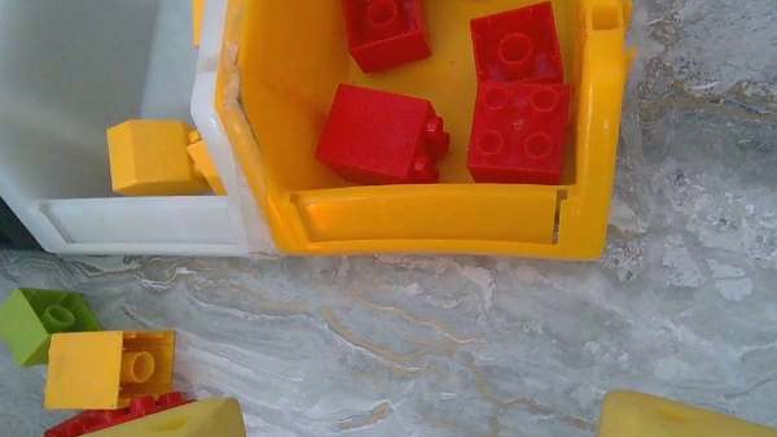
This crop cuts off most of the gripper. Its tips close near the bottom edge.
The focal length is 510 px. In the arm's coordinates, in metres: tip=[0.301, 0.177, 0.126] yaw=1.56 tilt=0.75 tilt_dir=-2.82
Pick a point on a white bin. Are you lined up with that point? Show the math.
White bin: pixel (99, 55)
Where the gripper would land if lowered straight down: (503, 386)
Gap right in the image ≈ -0.180 m
Gap up in the image ≈ 0.157 m
Image right, in the arm's axes = (cos(yaw), sin(yaw)) = (cos(1.56), sin(1.56)) = (0.011, 1.000)
Image up, in the arm's axes = (-sin(yaw), cos(yaw)) = (-1.000, 0.011)
Move = gap right * image right + gap up * image up = -0.180 * (0.011, 1.000) + 0.157 * (-1.000, 0.011) = (-0.159, -0.178) m
Goal = tip + move = (0.301, 0.177) + (-0.159, -0.178) = (0.142, -0.001) m
Distance to move = sqrt((-0.159)^2 + (-0.178)^2) = 0.239 m
Lined up (within 0.02 m)? 0.239 >= 0.02, so no
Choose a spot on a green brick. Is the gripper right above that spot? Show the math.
Green brick: pixel (33, 314)
Where the gripper would land if lowered straight down: (503, 386)
Gap right in the image ≈ -0.203 m
Gap up in the image ≈ 0.033 m
Image right, in the arm's axes = (cos(yaw), sin(yaw)) = (cos(1.56), sin(1.56)) = (0.011, 1.000)
Image up, in the arm's axes = (-sin(yaw), cos(yaw)) = (-1.000, 0.011)
Move = gap right * image right + gap up * image up = -0.203 * (0.011, 1.000) + 0.033 * (-1.000, 0.011) = (-0.035, -0.203) m
Goal = tip + move = (0.301, 0.177) + (-0.035, -0.203) = (0.266, -0.026) m
Distance to move = sqrt((-0.035)^2 + (-0.203)^2) = 0.206 m
Lined up (within 0.02 m)? 0.206 >= 0.02, so no
